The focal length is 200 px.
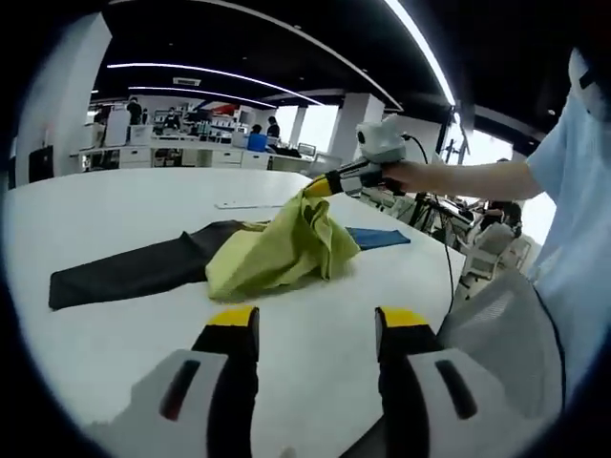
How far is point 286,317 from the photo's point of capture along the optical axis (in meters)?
0.251

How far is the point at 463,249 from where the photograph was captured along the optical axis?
1429mm

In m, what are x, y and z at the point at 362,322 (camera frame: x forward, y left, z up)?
(0.272, -0.072, -0.147)

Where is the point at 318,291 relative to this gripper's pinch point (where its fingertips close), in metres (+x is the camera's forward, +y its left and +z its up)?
(0.193, -0.009, -0.059)

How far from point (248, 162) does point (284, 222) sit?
2.367 m

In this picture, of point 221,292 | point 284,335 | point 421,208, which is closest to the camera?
point 284,335

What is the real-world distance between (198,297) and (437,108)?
500.8 centimetres

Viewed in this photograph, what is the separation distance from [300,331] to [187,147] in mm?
2505

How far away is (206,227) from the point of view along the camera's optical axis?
1.298 ft

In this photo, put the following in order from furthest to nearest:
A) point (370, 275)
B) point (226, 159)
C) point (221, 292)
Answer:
point (226, 159)
point (370, 275)
point (221, 292)

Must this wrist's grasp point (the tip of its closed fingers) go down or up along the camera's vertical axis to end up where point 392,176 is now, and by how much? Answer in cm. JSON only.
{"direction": "up", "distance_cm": 12.7}

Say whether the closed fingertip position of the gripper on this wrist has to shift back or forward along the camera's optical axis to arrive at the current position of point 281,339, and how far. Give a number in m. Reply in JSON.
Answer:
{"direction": "forward", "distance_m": 0.091}

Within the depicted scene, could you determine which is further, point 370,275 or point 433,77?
point 433,77

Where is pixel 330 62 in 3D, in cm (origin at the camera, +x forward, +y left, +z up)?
(285.7, -30.1, 302.8)

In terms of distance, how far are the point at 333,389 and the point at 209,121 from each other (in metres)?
6.575

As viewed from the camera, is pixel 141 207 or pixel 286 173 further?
pixel 286 173

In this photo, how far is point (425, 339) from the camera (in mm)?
68

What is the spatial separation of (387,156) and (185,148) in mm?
2378

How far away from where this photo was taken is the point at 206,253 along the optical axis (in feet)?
1.058

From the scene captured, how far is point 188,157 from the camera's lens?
3.795 metres

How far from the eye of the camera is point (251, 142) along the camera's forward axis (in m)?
2.495

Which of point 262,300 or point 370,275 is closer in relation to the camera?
point 262,300

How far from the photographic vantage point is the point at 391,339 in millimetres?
75

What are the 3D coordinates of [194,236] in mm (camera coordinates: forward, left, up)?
(355, 243, -24)

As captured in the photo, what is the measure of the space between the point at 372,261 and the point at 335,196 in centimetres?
57.8

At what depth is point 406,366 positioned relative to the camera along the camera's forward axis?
0.175ft

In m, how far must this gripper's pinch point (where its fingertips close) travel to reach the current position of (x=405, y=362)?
0.078
